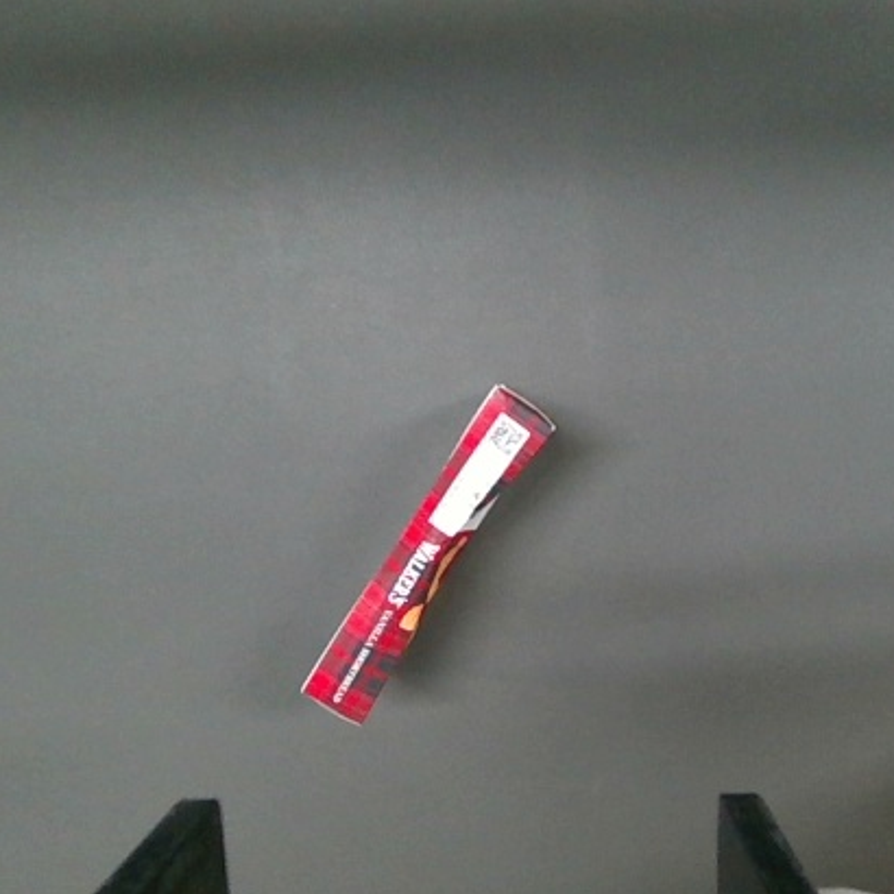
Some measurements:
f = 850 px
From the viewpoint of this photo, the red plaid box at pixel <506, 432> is nineteen inches away.
